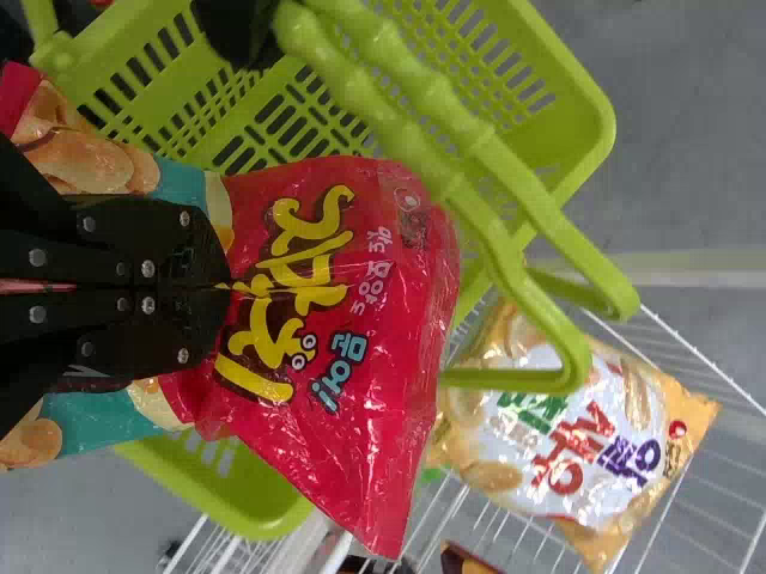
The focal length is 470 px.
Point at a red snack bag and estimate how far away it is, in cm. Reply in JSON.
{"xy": [395, 258], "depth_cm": 17.9}
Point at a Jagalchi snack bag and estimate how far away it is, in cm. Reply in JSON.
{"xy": [348, 275], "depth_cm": 18.0}
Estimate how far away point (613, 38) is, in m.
1.138
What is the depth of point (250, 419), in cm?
17.6
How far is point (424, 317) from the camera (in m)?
0.178
